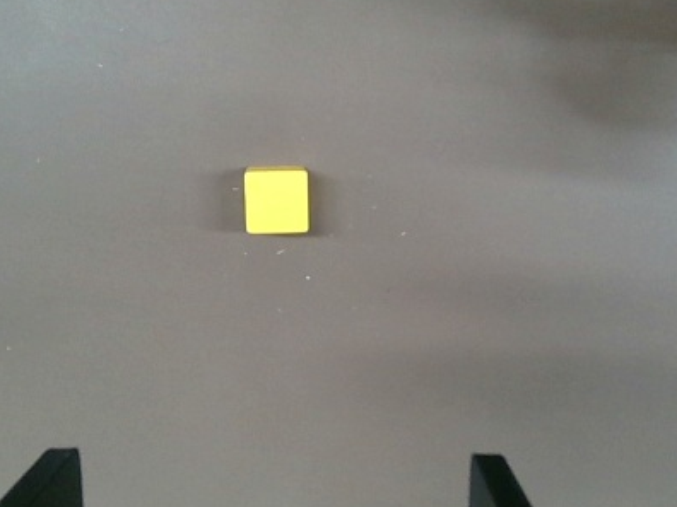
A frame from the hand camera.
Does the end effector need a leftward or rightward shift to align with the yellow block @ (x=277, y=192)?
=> left
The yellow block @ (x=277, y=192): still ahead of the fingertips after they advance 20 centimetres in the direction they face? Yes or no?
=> yes
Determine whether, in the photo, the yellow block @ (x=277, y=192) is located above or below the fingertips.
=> above
